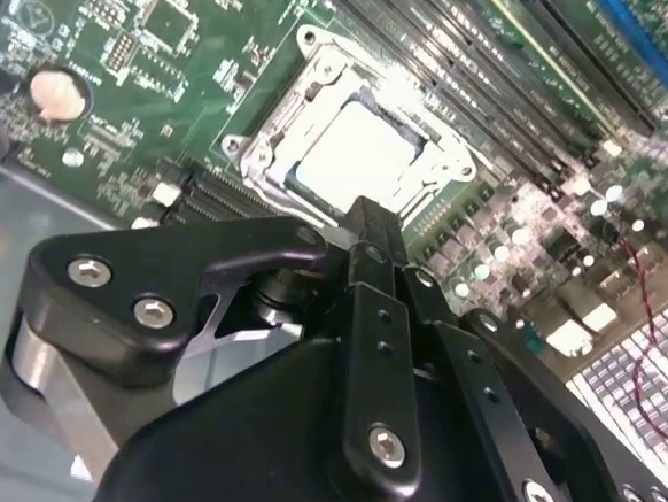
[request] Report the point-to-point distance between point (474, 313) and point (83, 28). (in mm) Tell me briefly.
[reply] The distance separating point (474, 313) and point (83, 28) is roughly 179 millimetres.
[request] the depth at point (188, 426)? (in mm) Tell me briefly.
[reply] Point (188, 426) sits 62 millimetres from the camera.
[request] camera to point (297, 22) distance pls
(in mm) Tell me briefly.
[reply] Relative to the camera, point (297, 22) sits at a depth of 180 millimetres.
